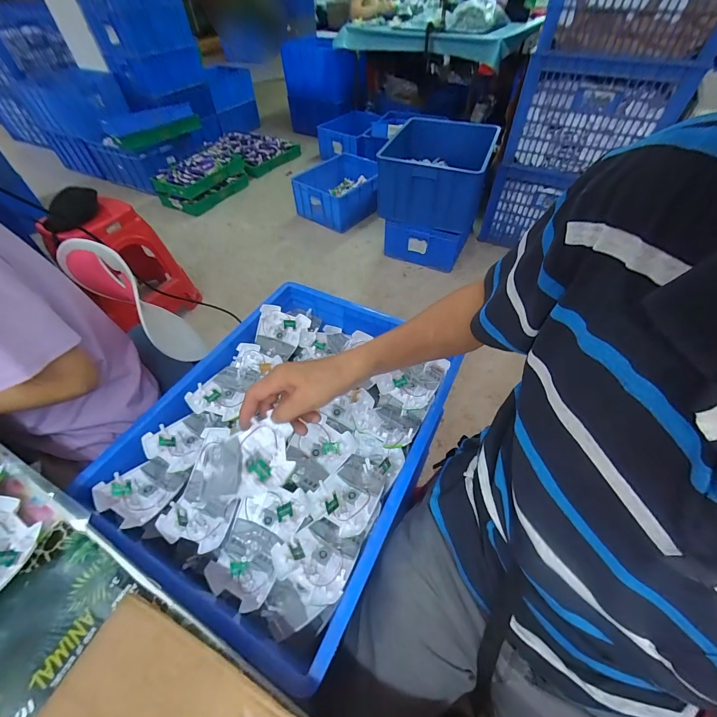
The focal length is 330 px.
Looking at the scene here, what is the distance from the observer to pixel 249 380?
1.970ft

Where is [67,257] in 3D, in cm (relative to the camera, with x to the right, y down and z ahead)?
(-56.4, -19.7, 64.7)

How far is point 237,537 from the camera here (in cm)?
45.6

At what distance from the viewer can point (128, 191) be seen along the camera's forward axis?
2.162m

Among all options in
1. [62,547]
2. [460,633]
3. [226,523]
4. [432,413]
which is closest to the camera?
[62,547]

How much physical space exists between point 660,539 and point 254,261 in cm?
191.2

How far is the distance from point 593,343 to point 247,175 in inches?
94.39

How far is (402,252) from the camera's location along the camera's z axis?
1.765 m

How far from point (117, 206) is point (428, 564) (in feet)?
5.200

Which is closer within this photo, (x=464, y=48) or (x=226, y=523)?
(x=226, y=523)

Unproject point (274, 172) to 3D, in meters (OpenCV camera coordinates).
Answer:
(-0.559, -1.239, 2.220)

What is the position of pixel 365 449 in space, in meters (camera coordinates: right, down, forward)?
(0.012, 0.149, 0.546)

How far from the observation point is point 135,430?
0.509m

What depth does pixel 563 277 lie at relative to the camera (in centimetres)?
24.8

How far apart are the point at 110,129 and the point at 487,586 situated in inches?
105.68

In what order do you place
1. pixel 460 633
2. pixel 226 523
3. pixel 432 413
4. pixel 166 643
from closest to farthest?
pixel 166 643 → pixel 460 633 → pixel 226 523 → pixel 432 413

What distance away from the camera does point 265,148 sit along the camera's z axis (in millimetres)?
2274

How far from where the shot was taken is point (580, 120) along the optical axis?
1436 mm

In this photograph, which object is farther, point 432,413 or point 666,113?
point 666,113

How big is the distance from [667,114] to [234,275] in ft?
6.358

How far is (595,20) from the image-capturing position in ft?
4.181

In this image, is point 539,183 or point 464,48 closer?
point 539,183

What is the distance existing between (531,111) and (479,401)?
133.6cm
